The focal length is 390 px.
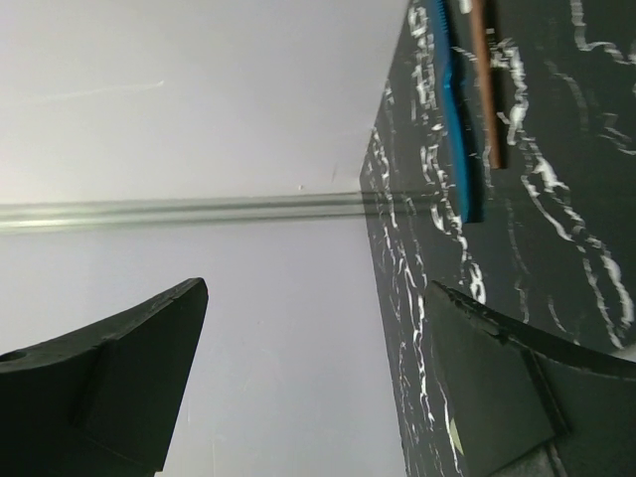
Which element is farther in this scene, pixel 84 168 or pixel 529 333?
pixel 84 168

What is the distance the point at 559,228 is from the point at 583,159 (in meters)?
0.032

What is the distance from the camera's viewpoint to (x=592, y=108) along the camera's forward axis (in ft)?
0.498

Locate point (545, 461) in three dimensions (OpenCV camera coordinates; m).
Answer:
(0.044, 0.043, 0.075)

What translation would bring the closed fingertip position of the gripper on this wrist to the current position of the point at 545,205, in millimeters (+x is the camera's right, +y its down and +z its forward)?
(109, -37, 32)

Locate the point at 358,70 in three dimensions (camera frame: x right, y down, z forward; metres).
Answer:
(0.041, -0.183, 0.411)

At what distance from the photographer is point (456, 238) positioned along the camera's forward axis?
274mm

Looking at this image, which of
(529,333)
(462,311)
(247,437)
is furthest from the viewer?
(247,437)

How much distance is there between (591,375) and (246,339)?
495mm

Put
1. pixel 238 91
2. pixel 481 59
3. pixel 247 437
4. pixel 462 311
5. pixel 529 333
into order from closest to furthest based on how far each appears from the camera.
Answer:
pixel 529 333 → pixel 462 311 → pixel 481 59 → pixel 238 91 → pixel 247 437

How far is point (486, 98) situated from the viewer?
0.219 m

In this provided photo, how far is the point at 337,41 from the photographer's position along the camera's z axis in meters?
0.378

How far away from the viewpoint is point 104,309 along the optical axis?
52.9cm

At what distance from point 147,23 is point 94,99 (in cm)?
11.6

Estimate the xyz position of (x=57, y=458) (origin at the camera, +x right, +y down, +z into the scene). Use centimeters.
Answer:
(-4.7, 3.9, 6.9)

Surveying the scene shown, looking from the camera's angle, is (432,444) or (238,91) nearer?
(432,444)

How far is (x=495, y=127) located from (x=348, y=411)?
39.6 centimetres

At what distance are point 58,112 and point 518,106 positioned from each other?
44.9 centimetres

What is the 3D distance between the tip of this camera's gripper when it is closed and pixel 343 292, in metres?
0.417

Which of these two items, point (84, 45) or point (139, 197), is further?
point (139, 197)

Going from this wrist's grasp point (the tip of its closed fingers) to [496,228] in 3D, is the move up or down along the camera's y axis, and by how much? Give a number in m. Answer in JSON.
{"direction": "up", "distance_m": 0.027}

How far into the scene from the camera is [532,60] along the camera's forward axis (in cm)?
18.6

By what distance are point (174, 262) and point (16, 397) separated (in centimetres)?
53.4

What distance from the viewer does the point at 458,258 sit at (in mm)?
272

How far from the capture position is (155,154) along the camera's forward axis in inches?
19.33

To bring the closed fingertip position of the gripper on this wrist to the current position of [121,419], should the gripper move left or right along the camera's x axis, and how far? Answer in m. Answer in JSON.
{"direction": "left", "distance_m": 0.043}

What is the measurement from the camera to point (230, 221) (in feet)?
1.947
